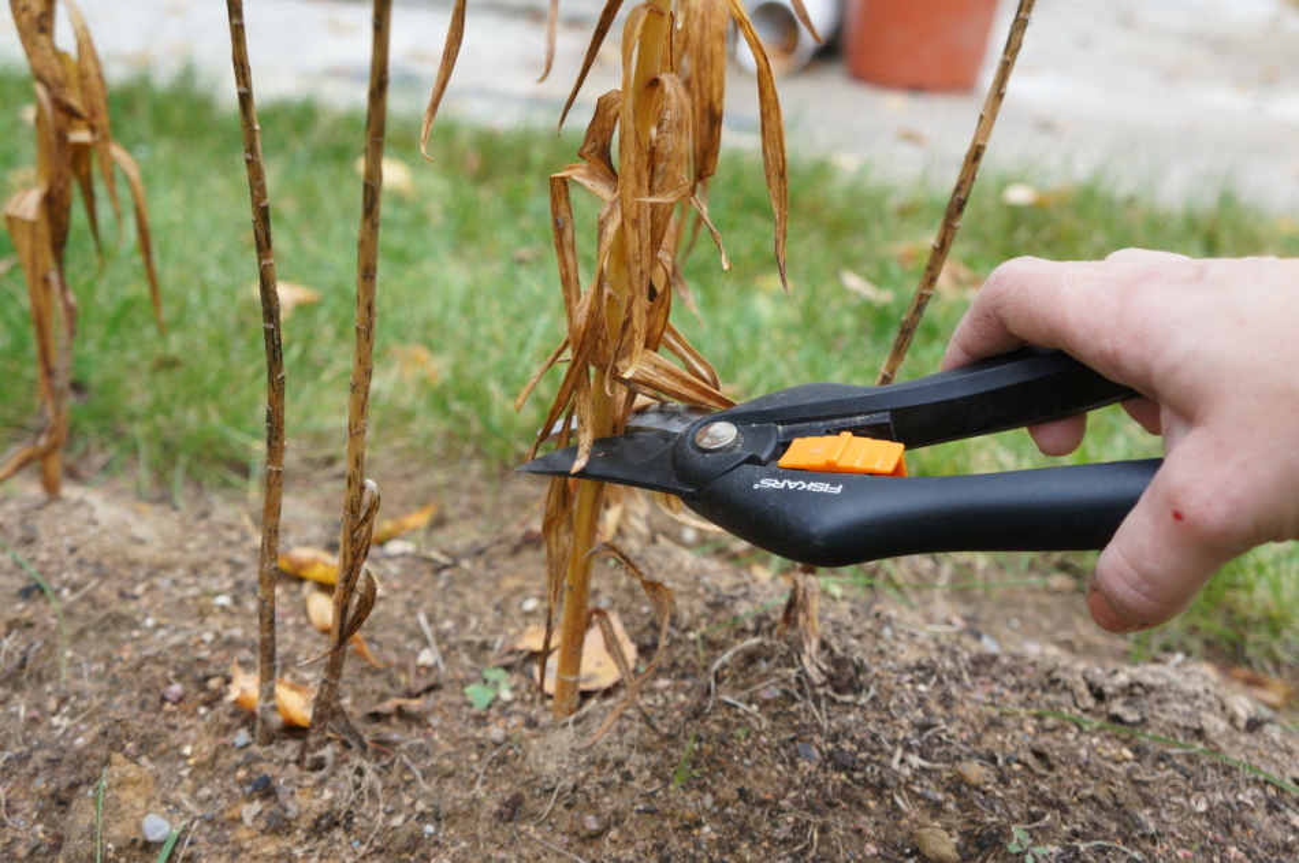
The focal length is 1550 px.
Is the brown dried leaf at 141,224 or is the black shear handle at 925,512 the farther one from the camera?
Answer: the brown dried leaf
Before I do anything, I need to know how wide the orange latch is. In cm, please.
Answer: ~1 centimetre
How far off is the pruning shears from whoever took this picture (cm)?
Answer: ~43 centimetres
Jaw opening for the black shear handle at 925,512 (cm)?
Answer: ~2 centimetres
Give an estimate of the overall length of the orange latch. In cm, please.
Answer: ~3 centimetres
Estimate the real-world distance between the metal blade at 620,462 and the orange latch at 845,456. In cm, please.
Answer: ~7 centimetres
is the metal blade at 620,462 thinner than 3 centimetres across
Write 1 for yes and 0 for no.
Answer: 1
